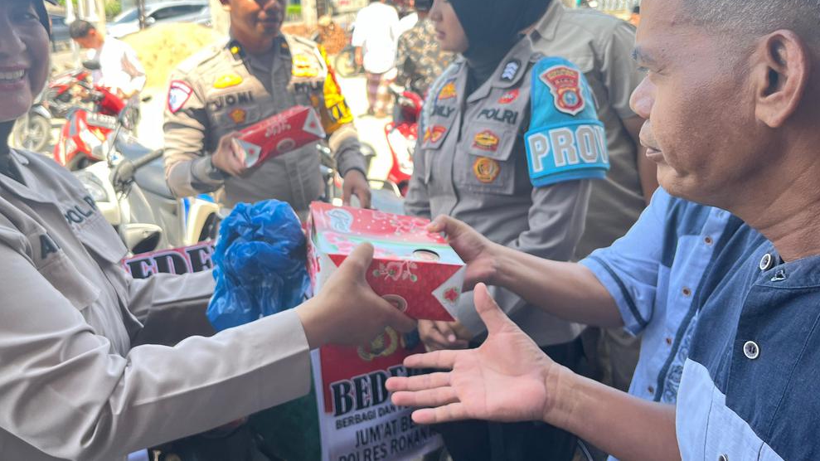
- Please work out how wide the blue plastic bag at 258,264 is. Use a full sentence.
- The physical width of the blue plastic bag at 258,264 comes out to 0.15 m.
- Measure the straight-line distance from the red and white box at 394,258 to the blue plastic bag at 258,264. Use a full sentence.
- The blue plastic bag at 258,264 lies at a distance from the red and white box at 394,258 of about 0.21 m.
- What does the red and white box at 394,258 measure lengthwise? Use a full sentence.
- The actual length of the red and white box at 394,258 is close to 0.23 m.
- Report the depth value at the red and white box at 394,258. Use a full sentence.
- The camera depth at the red and white box at 394,258 is 1.19 m.
